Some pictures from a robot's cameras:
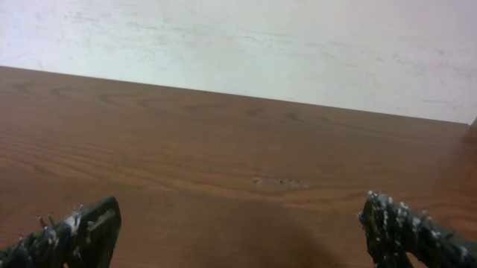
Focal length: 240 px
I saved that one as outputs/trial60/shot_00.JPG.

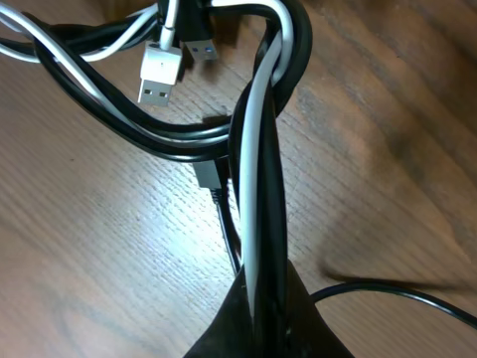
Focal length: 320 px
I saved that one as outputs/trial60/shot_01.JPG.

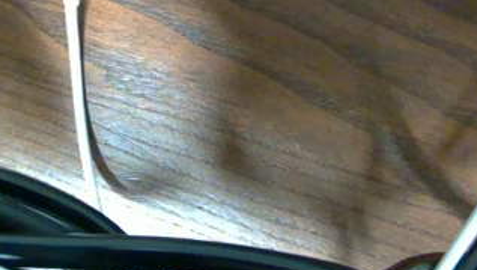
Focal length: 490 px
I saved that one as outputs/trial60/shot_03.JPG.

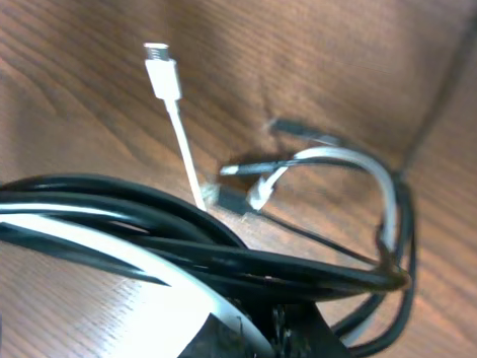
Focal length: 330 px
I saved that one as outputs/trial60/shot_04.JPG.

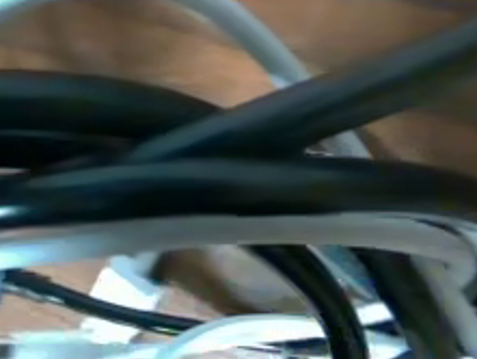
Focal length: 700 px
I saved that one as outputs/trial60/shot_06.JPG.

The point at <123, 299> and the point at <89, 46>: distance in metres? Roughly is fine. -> Estimated: 0.06 metres.
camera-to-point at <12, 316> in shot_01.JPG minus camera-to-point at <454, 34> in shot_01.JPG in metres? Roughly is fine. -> Around 0.15 metres, I think.
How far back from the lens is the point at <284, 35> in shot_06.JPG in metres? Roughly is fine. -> It's 0.14 metres away.
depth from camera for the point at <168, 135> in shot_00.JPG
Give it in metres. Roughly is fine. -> The camera is 0.43 metres from the point at <168, 135> in shot_00.JPG.
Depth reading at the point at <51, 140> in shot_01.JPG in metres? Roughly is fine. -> The point at <51, 140> in shot_01.JPG sits about 0.20 metres away.
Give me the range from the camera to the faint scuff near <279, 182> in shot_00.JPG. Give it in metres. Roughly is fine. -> Its depth is about 0.36 metres.
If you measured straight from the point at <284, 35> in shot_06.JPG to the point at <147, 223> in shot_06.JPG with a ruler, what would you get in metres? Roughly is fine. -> Roughly 0.08 metres.
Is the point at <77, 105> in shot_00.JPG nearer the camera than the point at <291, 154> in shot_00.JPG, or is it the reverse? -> The point at <291, 154> in shot_00.JPG, I think.
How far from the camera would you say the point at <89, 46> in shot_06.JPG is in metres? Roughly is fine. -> It's about 0.16 metres away.
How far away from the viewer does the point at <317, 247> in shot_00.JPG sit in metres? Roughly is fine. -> About 0.27 metres.
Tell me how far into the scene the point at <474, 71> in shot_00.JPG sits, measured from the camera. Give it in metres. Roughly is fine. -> Estimated at 0.52 metres.
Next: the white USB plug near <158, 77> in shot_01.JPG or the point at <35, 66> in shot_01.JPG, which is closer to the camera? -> The white USB plug near <158, 77> in shot_01.JPG.
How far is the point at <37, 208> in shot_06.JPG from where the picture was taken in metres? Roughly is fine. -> 0.06 metres from the camera.
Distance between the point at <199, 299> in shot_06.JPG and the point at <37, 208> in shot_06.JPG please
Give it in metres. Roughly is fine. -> The distance is about 0.10 metres.
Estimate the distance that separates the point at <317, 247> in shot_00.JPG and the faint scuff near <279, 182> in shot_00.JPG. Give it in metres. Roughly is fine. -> That's roughly 0.10 metres.
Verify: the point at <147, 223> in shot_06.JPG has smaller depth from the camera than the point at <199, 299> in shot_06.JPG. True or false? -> True
